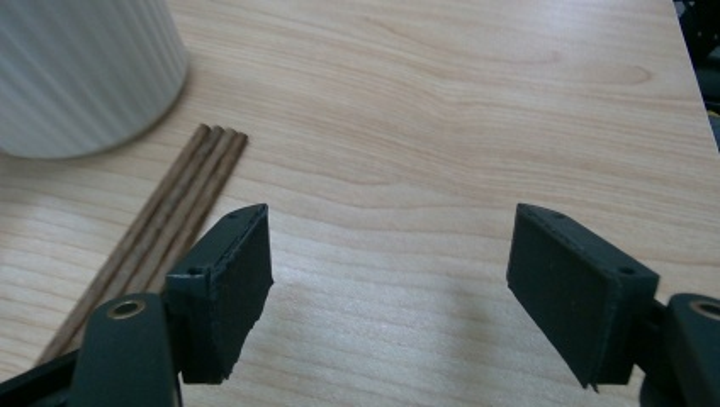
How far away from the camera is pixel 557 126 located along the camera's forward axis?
0.513 ft

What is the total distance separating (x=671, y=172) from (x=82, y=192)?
228mm

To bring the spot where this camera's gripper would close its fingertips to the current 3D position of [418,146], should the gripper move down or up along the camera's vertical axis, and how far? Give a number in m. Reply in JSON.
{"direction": "up", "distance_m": 0.029}

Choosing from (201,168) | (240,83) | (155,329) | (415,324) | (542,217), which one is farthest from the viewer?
(240,83)

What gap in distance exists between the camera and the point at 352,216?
0.133 metres

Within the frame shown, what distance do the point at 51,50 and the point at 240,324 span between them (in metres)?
0.099

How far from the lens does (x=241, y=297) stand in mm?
75

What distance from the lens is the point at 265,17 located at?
18.7 centimetres

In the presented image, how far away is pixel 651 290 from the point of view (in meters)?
0.063

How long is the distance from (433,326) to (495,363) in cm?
2.0

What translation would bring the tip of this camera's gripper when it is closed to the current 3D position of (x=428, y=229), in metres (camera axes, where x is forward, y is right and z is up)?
(0.019, 0.016, -0.003)

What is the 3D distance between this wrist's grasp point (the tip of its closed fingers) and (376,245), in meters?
0.018

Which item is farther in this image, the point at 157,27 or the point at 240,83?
the point at 240,83

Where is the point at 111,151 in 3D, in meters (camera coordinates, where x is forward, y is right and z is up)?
(0.144, -0.098, 0.020)

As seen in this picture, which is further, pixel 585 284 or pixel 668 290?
pixel 668 290

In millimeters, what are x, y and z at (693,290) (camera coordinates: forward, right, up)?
(123, 112, -29)

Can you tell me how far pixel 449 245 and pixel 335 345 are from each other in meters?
0.051

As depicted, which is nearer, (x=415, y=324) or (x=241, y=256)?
(x=241, y=256)

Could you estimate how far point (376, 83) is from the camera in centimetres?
16.6

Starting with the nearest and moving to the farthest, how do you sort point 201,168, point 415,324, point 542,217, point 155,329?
1. point 155,329
2. point 542,217
3. point 415,324
4. point 201,168

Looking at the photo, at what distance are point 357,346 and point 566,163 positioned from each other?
4.27 inches

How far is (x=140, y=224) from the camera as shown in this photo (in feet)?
0.410

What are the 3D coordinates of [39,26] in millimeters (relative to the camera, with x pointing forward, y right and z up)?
(100, -87, 48)

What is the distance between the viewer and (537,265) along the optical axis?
0.275 feet

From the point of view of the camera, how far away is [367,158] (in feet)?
0.478

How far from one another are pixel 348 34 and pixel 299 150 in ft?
0.243

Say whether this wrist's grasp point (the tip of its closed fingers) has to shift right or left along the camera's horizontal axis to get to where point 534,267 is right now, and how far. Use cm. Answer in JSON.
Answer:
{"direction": "right", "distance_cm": 3.2}
